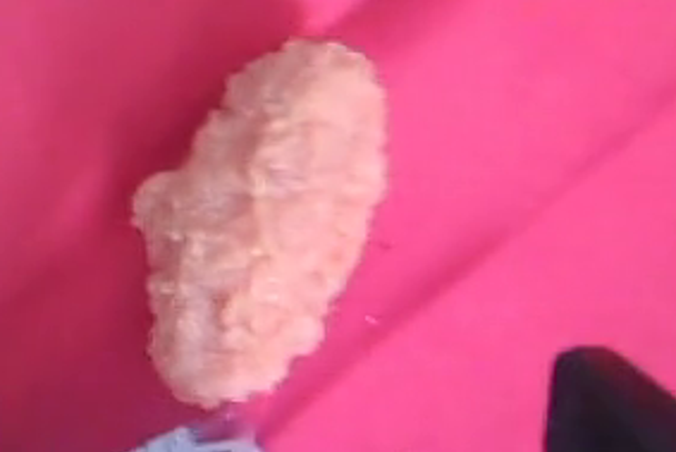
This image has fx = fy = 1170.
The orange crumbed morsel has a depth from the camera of 21.4 cm.
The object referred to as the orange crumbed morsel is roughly 7.2 cm long.
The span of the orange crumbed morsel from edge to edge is 4.2 cm.
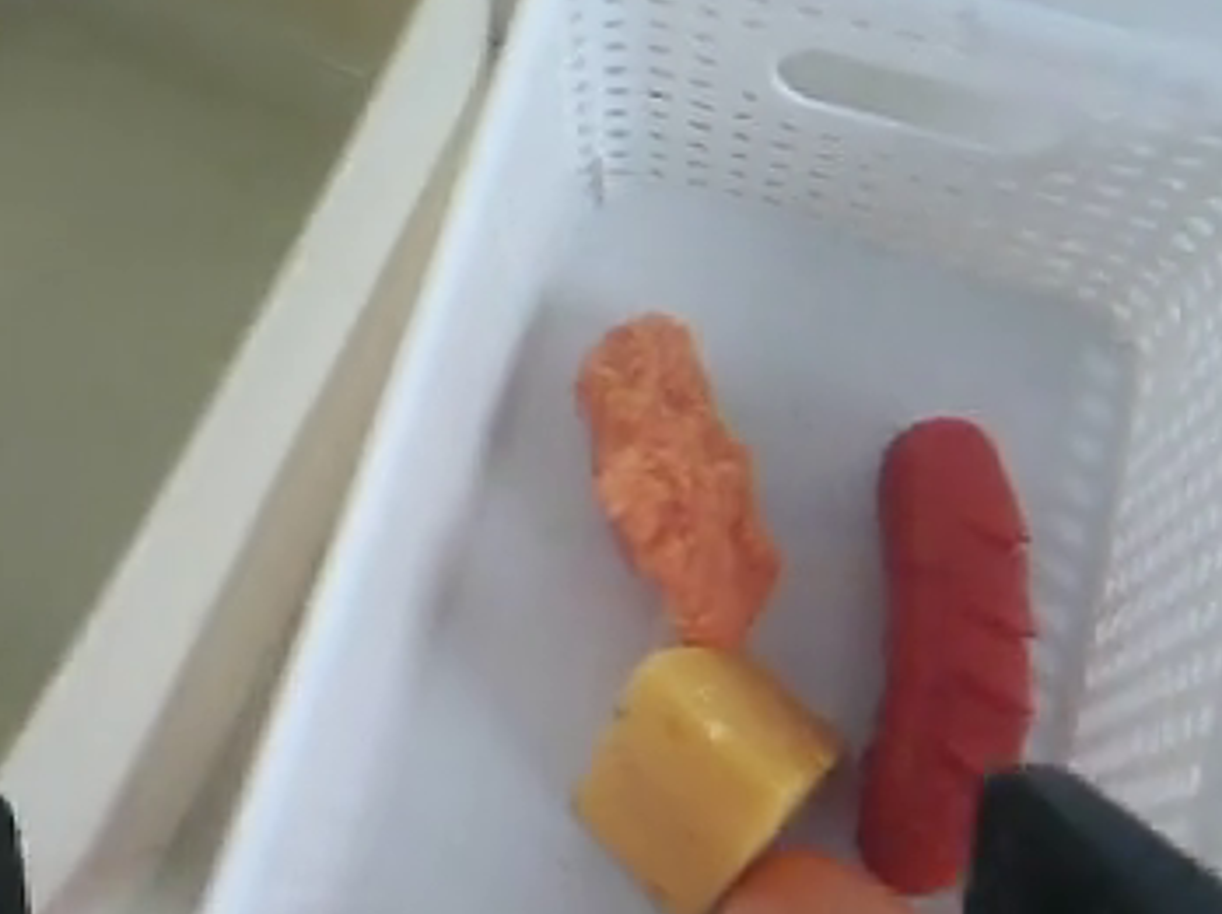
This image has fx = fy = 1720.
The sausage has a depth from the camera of 33.7 cm.
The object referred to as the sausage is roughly 9.4 cm long.
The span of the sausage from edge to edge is 2.7 cm.
